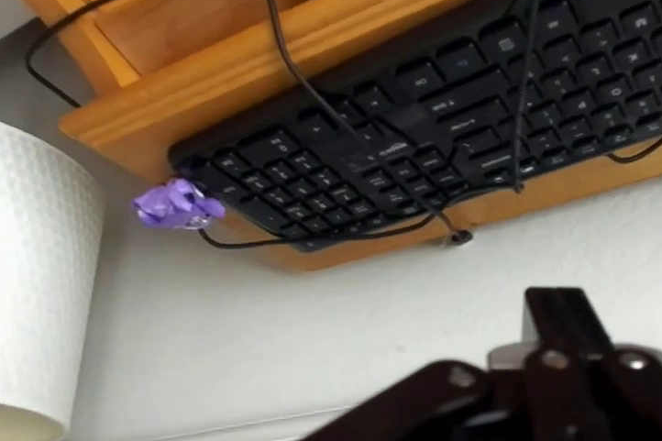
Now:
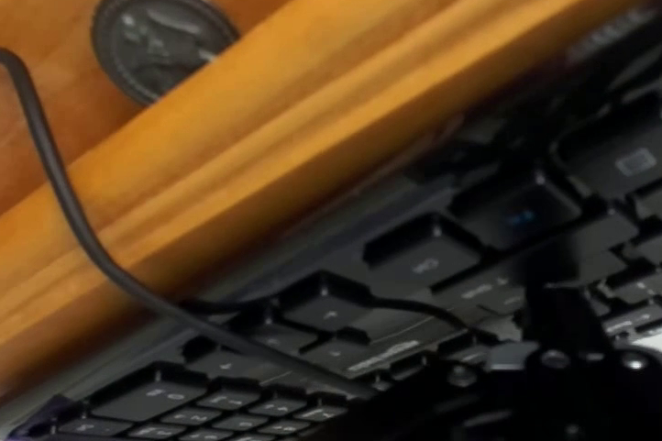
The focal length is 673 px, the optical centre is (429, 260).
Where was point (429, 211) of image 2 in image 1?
[427, 54]
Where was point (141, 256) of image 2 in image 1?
[299, 59]
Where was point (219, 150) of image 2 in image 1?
[349, 15]
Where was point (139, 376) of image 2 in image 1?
[271, 129]
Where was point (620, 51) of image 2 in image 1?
out of view
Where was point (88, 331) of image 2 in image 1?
[254, 101]
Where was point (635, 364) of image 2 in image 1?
on the gripper
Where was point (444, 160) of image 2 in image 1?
[436, 30]
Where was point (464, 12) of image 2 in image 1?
out of view
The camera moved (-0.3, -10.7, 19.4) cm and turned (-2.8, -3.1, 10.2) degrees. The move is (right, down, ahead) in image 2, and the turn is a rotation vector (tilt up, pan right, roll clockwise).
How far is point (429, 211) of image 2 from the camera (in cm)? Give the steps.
In image 1: (427, 54)
Lens distortion: small
Corrected for the turn = (427, 54) rotated by (2.8, 3.1, -10.2) degrees = (423, 18)
Parallax in y = 18 - 211 = -193 px
Pixels from centre = 18 - 260 = -242 px
Depth = (focal length * move down - pixels from centre * move ahead) / parallax = (673 * (-10.7) - (-242) * 19.4) / (-193) = (-7201.1 - (-4694.8)) / (-193) = -2506.3 / (-193) = 13.0 cm
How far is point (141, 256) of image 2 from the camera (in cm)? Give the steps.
In image 1: (299, 59)
Lens distortion: small
Corrected for the turn = (299, 59) rotated by (2.8, 3.1, -10.2) degrees = (298, 48)
Parallax in y = 48 - 256 = -208 px
Pixels from centre = 48 - 260 = -212 px
Depth = (focal length * move down - pixels from centre * move ahead) / parallax = (673 * (-10.7) - (-212) * 19.4) / (-208) = (-7201.1 - (-4112.8)) / (-208) = -3088.3 / (-208) = 14.8 cm
